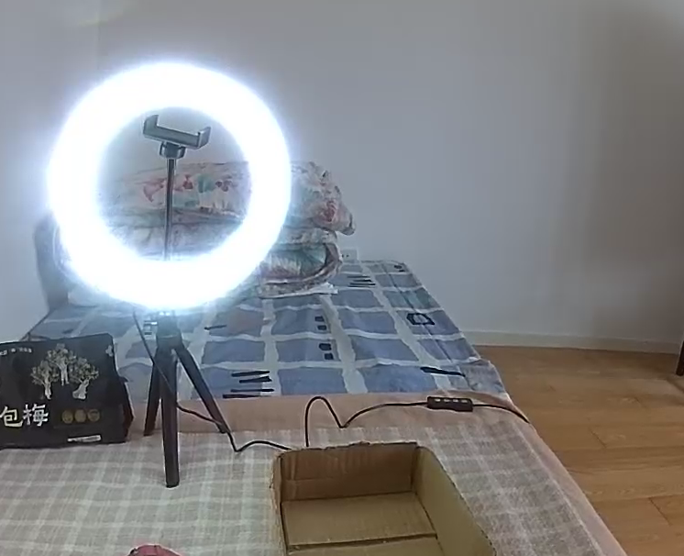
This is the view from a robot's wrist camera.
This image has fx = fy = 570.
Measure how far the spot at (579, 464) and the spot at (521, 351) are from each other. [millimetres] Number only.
772
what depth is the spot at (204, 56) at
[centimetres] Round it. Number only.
171
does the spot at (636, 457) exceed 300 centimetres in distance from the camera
No
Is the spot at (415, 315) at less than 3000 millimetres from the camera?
Yes
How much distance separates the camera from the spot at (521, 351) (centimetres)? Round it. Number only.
202
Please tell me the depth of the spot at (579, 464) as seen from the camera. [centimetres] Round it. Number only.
127
